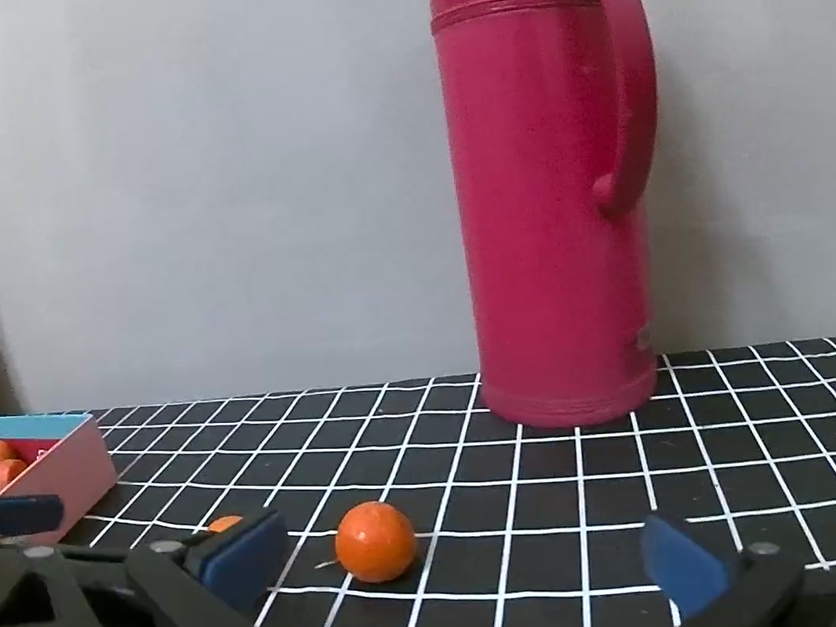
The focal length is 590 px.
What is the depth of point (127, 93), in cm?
45.4
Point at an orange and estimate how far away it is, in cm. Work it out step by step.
Position in the image: (372, 537)
Edges: (335, 542), (416, 542)
Size in pixels = 416 − 335 = 81 px
Real size ≈ 3.9 cm
Depth = focal length × real size / size in pixels = 590 × 3.9 / 81 = 28.4 cm
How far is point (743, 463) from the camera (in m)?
0.31
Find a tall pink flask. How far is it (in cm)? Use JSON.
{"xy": [539, 16], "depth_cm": 28.9}
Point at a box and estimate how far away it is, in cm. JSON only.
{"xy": [63, 452], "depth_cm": 33.6}
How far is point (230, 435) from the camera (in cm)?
44.5
